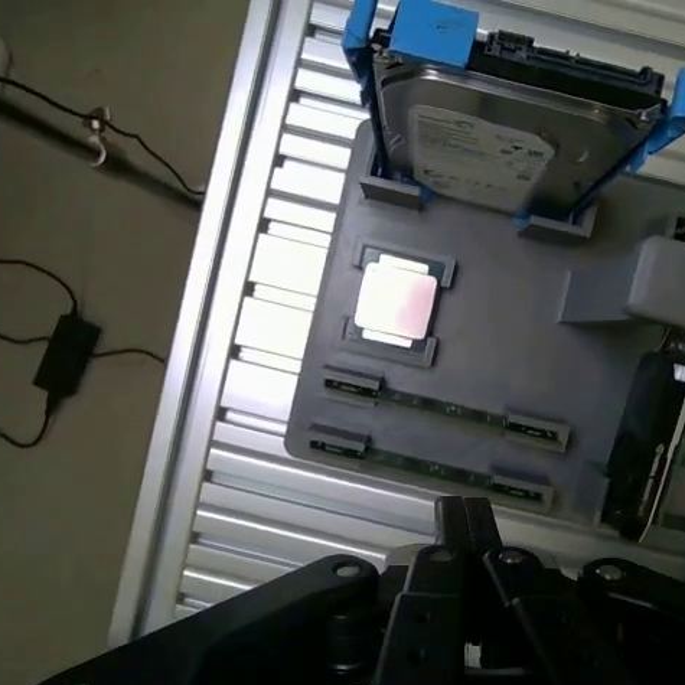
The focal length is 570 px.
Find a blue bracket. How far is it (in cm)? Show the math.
Location: (433, 28)
Endpoints: (395, 22), (472, 40)
Apparent span = sqrt((472 - 395)**2 + (40 - 22)**2) = 79 px
True span ~ 2.6 cm
Depth = focal length * true span / apparent span = 570 * 2.6 / 79 = 18.8 cm
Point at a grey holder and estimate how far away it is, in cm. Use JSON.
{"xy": [519, 362], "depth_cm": 33.9}
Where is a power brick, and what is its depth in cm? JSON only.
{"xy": [67, 354], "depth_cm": 118.5}
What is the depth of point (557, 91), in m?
0.187
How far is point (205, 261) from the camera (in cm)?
34.6
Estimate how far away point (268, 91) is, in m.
0.343
